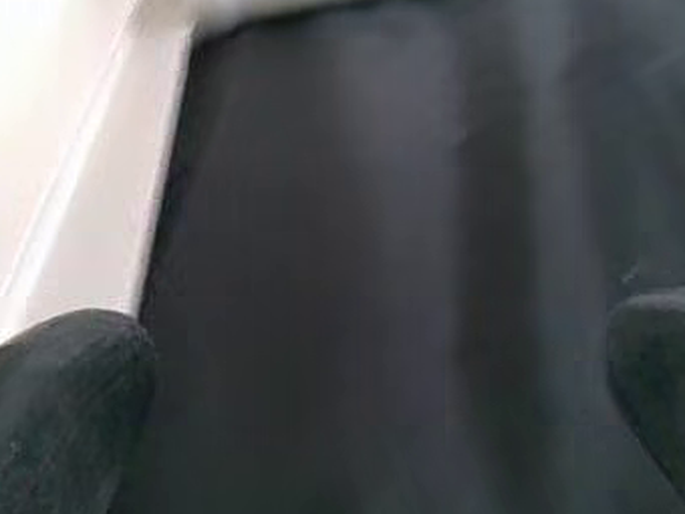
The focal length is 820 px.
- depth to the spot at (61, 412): 7.4 centimeters
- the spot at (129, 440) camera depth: 9.2 centimeters
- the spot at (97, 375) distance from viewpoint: 8.2 centimeters
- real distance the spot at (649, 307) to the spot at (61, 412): 6.5 centimeters
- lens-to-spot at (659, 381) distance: 9.1 centimeters
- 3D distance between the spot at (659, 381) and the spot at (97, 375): 6.1 centimeters
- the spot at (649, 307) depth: 9.4 centimeters
